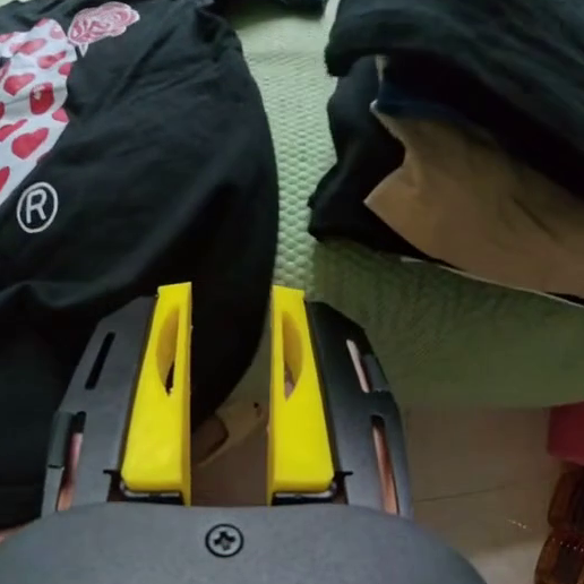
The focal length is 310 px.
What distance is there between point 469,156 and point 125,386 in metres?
0.152

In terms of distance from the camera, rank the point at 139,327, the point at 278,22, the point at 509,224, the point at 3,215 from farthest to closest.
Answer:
the point at 278,22, the point at 3,215, the point at 509,224, the point at 139,327

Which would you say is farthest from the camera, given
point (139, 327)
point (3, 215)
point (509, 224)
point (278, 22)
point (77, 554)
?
point (278, 22)

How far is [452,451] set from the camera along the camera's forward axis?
0.589 metres

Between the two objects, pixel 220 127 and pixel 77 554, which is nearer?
pixel 77 554

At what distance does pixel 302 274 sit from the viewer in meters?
0.176

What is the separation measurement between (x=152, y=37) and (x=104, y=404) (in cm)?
32.9

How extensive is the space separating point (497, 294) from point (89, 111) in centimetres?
32.6

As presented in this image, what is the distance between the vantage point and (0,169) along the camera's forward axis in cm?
17.5

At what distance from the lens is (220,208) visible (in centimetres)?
17.3

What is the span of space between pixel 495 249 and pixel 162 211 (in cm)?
18.1

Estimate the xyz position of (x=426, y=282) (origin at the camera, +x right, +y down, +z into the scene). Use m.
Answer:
(0.079, -0.006, 0.179)

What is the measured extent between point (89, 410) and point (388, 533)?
7.1 cm

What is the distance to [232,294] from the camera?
16.8cm

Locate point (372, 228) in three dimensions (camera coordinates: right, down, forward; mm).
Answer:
(42, -33, 161)

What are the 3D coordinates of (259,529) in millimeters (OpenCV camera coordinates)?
(-4, 41, 45)

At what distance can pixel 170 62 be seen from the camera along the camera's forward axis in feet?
0.703

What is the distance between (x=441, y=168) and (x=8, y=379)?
0.789 ft

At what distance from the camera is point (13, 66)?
0.205 metres

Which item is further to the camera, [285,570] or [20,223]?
[20,223]

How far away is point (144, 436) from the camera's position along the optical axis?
0.202 ft

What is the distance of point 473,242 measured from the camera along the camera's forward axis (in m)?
0.136

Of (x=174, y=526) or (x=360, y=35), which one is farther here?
(x=360, y=35)
